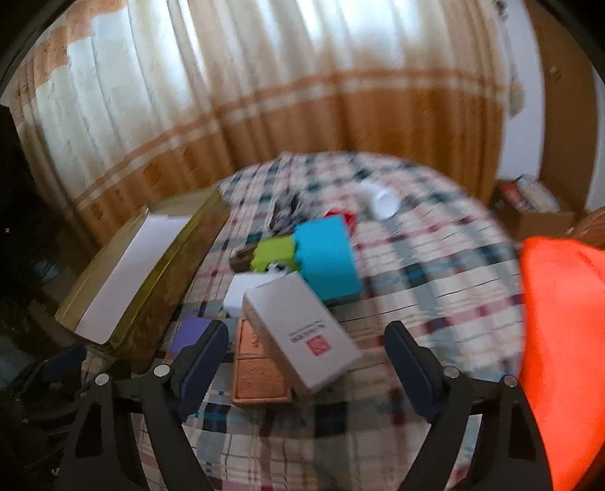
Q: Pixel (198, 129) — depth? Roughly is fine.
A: Approx. 58 centimetres.
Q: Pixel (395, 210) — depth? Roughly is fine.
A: Approx. 25 centimetres.
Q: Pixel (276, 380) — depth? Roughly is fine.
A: Approx. 13 centimetres.
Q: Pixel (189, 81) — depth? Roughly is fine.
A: Approx. 45 centimetres.
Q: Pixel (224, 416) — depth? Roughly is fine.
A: Approx. 13 centimetres.
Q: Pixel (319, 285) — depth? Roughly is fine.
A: Approx. 16 centimetres.
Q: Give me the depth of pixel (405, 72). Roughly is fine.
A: Approx. 46 centimetres.
